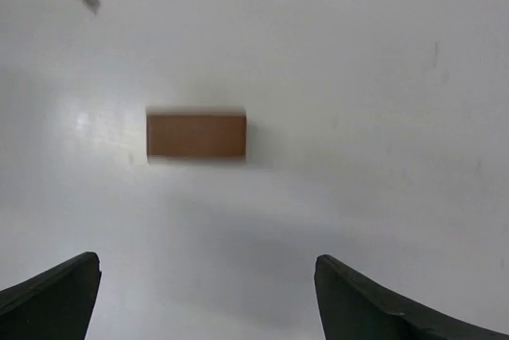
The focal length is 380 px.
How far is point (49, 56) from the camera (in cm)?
27.2
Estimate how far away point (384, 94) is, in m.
0.276
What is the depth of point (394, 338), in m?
0.081
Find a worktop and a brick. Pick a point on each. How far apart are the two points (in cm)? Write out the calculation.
Worktop: pixel (366, 101), depth: about 27.6 cm
Brick: pixel (195, 136), depth: about 22.3 cm
Difference across the image: about 12.7 cm
Depth difference = 27.6 - 22.3 = 5.3 cm
Distance = sqrt(difference across the image^2 + depth difference^2) = sqrt(12.7^2 + 5.3^2) = 13.8 cm
